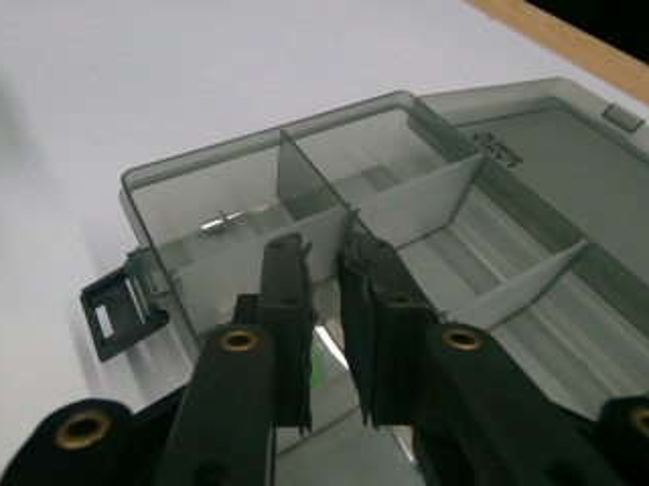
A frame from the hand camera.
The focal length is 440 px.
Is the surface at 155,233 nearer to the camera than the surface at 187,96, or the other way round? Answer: The surface at 155,233.
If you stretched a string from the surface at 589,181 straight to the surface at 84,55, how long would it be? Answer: Around 12 inches.
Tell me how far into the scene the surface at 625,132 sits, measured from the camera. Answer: Around 10 inches.
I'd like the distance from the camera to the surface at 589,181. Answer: Around 9 inches.
